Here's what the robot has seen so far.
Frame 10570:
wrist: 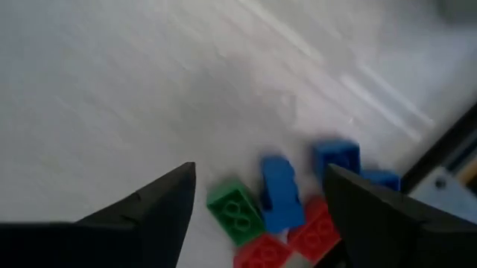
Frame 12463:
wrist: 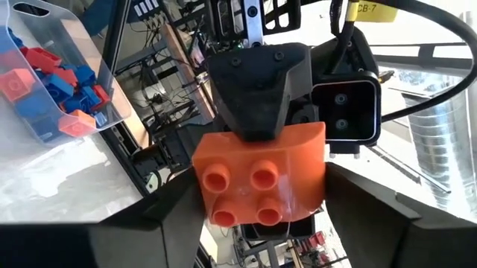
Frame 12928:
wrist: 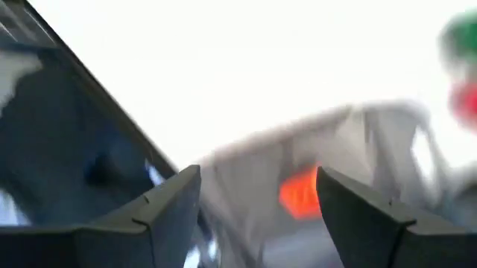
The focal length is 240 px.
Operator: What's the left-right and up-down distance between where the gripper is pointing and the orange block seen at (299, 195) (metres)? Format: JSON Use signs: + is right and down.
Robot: {"right_m": 0.057, "down_m": 0.100}
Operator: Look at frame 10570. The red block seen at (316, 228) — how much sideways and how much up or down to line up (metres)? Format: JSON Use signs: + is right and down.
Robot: {"right_m": 0.060, "down_m": 0.097}
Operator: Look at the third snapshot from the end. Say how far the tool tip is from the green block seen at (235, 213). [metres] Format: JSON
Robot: {"answer_m": 0.108}
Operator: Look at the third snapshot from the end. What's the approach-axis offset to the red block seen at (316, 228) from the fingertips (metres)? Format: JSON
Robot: {"answer_m": 0.075}
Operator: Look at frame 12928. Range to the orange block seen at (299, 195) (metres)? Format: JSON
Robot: {"answer_m": 0.264}
